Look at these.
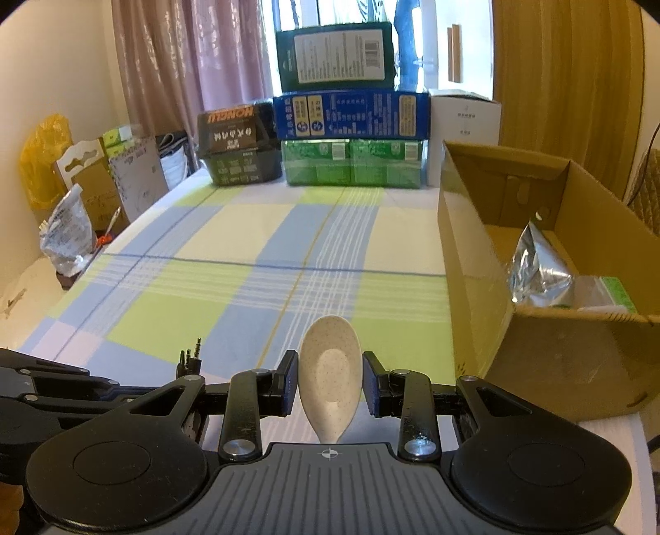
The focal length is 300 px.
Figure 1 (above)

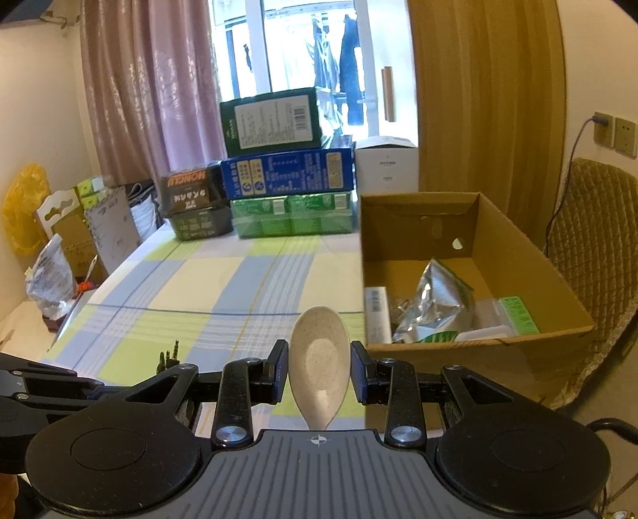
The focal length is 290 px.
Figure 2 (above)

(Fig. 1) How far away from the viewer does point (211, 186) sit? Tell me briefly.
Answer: 0.642m or so.
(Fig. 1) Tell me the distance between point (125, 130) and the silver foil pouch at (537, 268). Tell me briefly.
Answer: That's roughly 1.628m.
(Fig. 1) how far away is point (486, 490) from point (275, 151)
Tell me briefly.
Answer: 0.635m or so.
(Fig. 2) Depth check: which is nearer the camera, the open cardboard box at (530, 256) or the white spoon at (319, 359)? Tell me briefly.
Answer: The white spoon is nearer.
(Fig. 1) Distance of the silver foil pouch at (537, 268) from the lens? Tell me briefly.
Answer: Maybe 0.248m.
